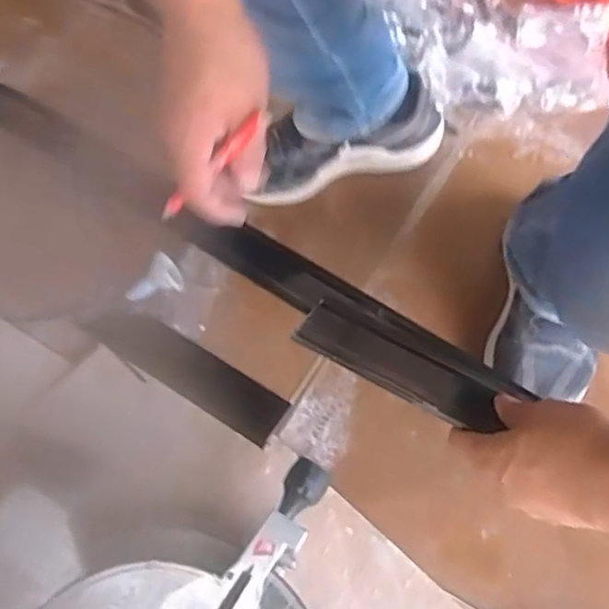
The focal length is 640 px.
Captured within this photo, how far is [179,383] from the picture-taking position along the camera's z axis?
0.72 m

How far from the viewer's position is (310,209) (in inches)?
33.18

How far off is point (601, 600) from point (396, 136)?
0.55m

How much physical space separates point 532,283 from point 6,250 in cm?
63.5

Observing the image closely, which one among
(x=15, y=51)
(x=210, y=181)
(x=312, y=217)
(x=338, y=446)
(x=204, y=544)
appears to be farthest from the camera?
(x=15, y=51)

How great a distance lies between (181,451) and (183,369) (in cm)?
9.5

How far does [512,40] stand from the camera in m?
0.95

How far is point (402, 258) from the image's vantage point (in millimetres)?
820

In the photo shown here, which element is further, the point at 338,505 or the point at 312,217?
the point at 312,217

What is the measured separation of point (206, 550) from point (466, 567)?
259 mm

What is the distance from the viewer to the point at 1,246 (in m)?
0.82

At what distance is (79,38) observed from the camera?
97.0 centimetres

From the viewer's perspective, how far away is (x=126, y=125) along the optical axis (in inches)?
35.47

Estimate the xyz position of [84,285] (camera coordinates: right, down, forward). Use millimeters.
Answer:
(-273, -24, 780)

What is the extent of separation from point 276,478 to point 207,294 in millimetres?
232

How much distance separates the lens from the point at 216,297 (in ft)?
2.50

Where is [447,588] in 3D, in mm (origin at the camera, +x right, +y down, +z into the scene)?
(139, 278, 639)

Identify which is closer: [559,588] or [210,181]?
[210,181]

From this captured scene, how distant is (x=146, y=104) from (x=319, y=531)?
24.45 inches

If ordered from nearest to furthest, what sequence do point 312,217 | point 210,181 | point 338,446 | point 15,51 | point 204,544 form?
point 210,181 → point 204,544 → point 338,446 → point 312,217 → point 15,51

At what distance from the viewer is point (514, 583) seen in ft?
2.12

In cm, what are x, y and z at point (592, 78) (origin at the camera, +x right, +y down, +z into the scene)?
(39.3, -30.9, 90.7)
